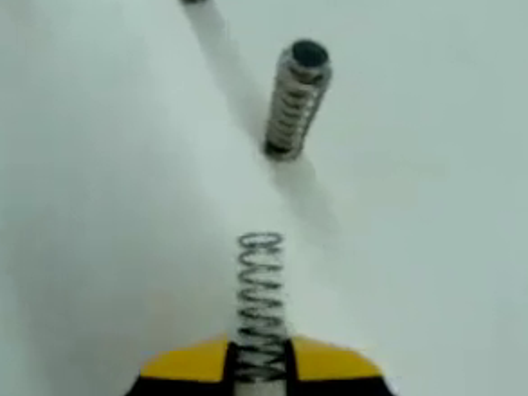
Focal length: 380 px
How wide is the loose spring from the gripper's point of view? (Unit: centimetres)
1.7 cm

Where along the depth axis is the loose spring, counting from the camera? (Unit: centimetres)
13.0 cm

